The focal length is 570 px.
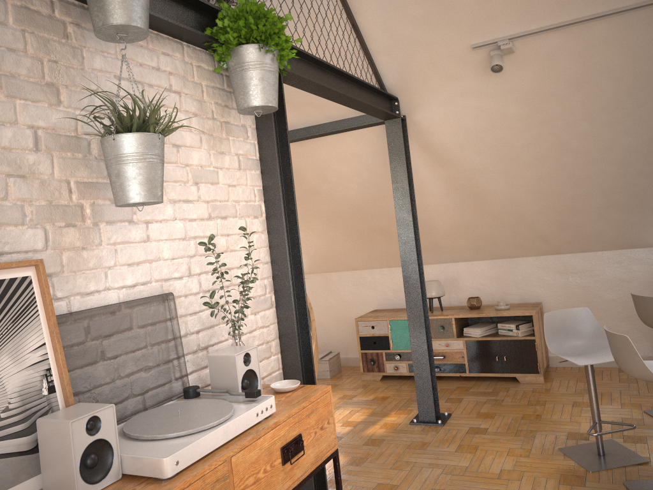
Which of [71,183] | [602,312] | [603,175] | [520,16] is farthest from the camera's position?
[602,312]

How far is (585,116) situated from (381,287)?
9.60 ft

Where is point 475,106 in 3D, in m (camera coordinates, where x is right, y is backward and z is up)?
(1.12, -4.25, 0.86)

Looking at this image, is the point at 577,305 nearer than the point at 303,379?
No

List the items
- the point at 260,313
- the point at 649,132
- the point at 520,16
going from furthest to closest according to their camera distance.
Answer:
1. the point at 649,132
2. the point at 520,16
3. the point at 260,313

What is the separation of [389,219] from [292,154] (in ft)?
3.90

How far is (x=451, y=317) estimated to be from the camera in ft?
17.5

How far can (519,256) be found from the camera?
560cm

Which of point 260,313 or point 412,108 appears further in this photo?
point 412,108

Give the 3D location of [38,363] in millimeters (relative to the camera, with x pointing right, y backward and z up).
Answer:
(-747, -1466, -371)

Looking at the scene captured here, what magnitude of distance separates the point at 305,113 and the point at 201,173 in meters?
2.50

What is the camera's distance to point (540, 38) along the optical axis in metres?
3.71

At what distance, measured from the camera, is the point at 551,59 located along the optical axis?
12.5 ft

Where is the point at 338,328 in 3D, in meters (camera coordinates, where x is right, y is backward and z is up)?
(0.14, -6.53, -1.24)

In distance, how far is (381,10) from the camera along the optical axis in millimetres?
3781

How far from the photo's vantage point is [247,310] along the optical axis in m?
2.45

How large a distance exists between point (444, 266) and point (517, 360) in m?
1.26

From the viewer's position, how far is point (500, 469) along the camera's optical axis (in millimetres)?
3399

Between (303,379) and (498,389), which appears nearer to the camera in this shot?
(303,379)

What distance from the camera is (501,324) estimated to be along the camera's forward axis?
5237 mm

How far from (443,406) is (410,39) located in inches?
115

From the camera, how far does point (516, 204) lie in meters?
5.02

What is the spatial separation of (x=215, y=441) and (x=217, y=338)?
0.73m
